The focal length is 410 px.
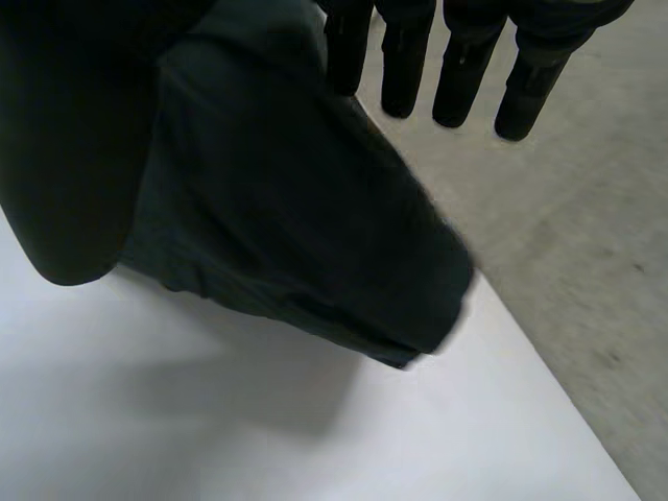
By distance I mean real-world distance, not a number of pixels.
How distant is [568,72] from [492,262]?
305 millimetres

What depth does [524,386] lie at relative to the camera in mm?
450

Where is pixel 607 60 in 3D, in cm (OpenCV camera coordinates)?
(39.4, -26.6, 57.7)

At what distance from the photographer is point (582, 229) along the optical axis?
1.857 feet

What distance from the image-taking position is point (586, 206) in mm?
569

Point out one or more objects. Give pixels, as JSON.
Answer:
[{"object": "counter", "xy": [210, 439]}]

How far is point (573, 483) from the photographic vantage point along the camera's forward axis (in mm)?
378

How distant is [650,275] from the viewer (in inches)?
20.00

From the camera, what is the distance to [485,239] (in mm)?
657

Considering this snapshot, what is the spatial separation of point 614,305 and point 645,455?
0.585ft

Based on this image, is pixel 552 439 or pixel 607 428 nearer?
pixel 552 439

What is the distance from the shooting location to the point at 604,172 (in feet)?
1.835

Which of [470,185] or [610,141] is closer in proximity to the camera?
[610,141]

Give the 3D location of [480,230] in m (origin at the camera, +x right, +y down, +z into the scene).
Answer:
(0.243, -0.028, 0.665)

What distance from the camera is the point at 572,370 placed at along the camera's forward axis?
0.549 meters

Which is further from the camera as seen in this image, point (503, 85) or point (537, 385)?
point (503, 85)

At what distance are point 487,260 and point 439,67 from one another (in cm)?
37.6

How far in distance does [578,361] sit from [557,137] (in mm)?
323
